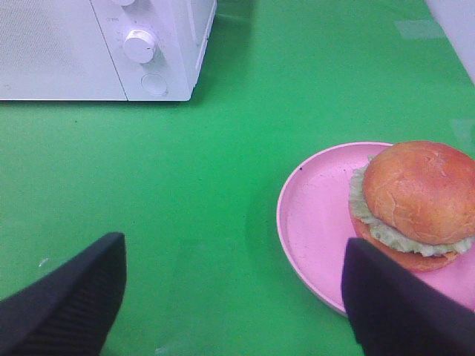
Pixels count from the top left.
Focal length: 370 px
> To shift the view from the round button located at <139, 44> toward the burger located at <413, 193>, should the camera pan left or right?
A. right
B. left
A
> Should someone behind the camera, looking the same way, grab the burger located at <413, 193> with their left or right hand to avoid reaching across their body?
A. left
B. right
B
